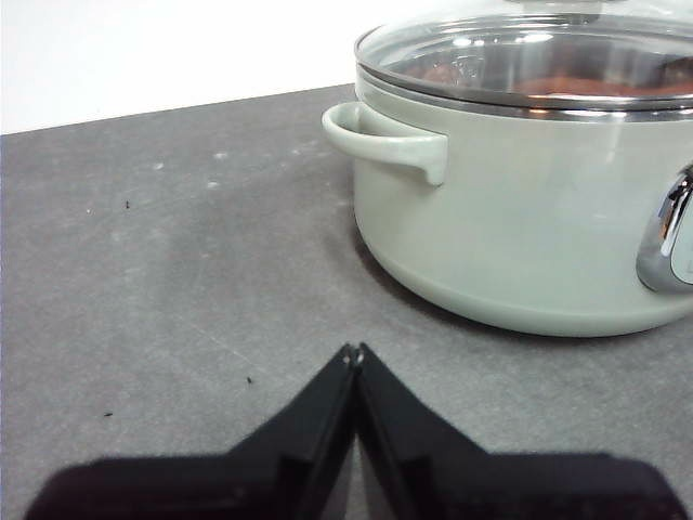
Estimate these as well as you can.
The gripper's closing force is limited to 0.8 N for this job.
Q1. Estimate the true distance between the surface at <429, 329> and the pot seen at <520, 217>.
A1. 10.0 cm

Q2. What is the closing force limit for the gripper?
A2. The gripper's closing force is limited to 0.8 N.

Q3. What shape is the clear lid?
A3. The clear lid is round.

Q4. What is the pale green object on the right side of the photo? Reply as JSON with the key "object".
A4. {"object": "cooking pot"}

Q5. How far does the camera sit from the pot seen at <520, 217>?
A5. 22.5 cm

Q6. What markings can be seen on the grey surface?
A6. The grey surface has a few small dark specks and some faint pale marks.

